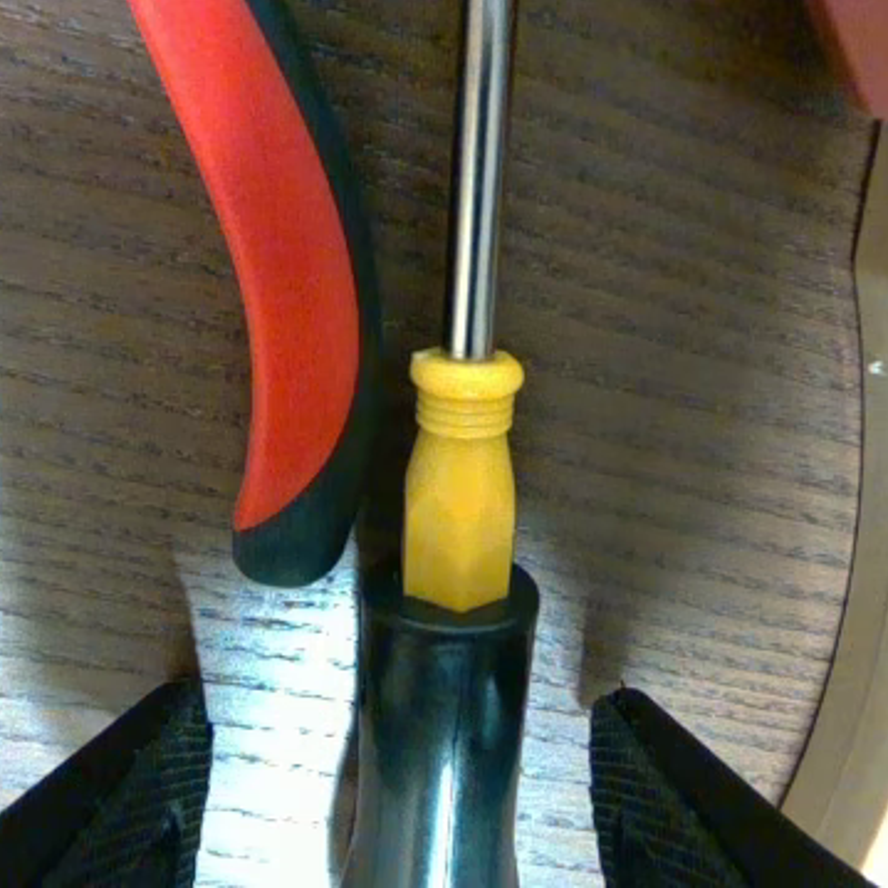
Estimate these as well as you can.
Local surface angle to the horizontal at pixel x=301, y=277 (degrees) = 3
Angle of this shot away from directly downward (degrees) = 23
